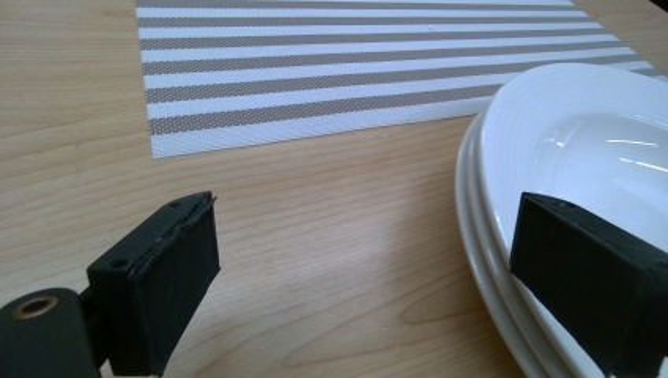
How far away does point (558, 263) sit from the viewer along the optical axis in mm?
76

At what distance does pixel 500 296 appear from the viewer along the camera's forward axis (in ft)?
0.370

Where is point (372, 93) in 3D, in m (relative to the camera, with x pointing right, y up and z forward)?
(0.024, 0.061, 0.219)

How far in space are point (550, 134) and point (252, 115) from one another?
0.494 feet

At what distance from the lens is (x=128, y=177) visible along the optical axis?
151mm

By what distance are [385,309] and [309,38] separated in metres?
0.188

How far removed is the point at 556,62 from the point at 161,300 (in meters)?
0.359

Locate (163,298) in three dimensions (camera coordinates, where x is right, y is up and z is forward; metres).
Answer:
(-0.033, -0.021, 0.066)

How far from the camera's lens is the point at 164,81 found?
7.36 inches

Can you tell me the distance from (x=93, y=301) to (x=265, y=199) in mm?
101

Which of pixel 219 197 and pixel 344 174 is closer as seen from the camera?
pixel 219 197

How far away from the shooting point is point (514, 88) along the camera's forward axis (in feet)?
0.527

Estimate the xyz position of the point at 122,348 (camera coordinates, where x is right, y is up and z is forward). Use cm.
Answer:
(-3.9, -2.9, 6.2)

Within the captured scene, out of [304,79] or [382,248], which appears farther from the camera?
[304,79]

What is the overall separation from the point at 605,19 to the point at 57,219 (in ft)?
1.752

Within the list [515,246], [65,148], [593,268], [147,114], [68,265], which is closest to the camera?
[593,268]

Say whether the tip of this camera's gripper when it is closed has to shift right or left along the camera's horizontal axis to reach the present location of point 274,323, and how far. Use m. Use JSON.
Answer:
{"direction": "left", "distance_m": 0.032}

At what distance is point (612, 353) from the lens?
2.53 inches

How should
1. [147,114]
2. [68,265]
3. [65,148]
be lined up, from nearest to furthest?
[68,265]
[65,148]
[147,114]

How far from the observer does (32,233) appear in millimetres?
130

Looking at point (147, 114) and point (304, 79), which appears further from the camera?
point (304, 79)

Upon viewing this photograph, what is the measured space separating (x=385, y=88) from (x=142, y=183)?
6.03 inches

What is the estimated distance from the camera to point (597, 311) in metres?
0.067

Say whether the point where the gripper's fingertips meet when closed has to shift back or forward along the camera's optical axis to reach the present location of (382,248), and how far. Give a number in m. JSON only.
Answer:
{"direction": "forward", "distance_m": 0.045}

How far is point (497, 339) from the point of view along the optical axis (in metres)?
0.146

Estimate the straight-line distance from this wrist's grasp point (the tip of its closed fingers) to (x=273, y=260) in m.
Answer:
0.052

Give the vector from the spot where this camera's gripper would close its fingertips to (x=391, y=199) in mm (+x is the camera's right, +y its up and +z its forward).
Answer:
(20, 2, 62)
